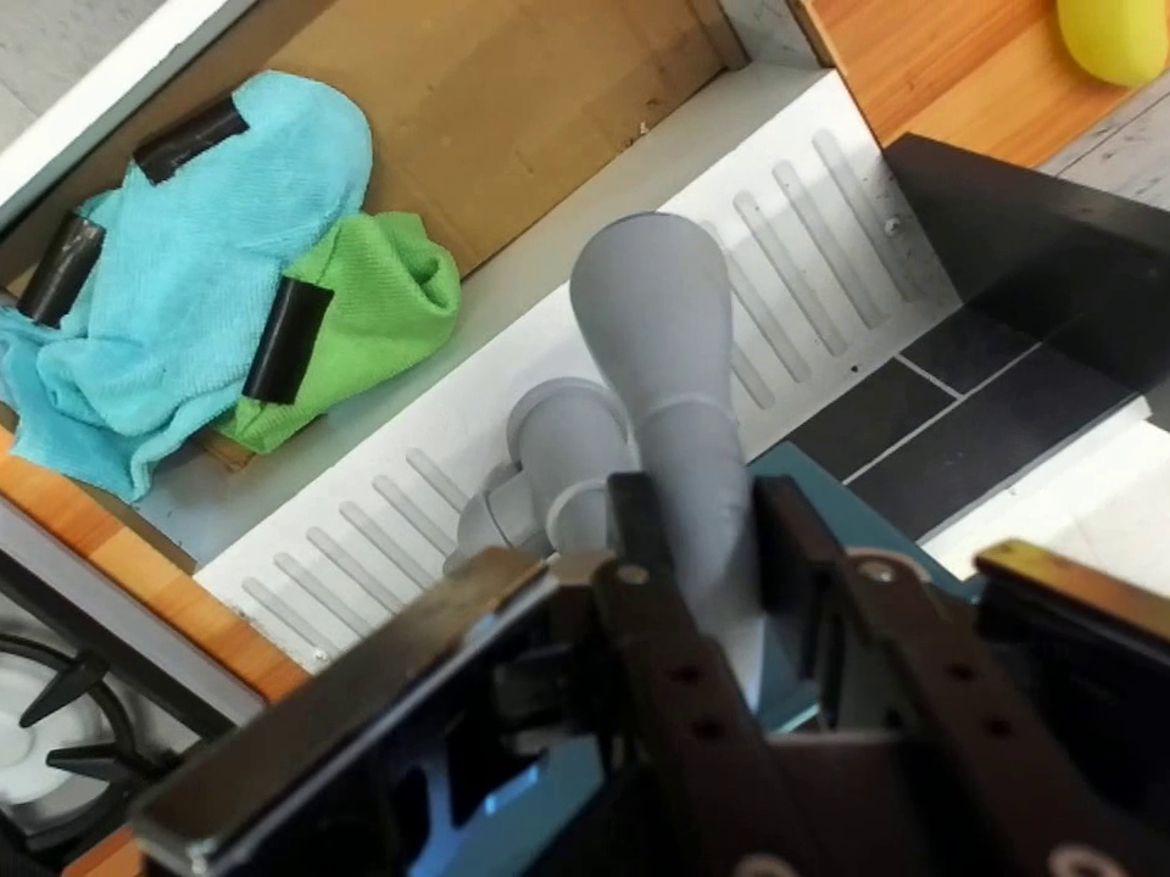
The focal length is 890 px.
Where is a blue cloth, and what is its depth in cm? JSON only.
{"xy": [120, 379], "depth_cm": 35.7}
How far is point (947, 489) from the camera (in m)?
0.32
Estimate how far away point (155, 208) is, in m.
0.38
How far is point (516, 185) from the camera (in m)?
0.43
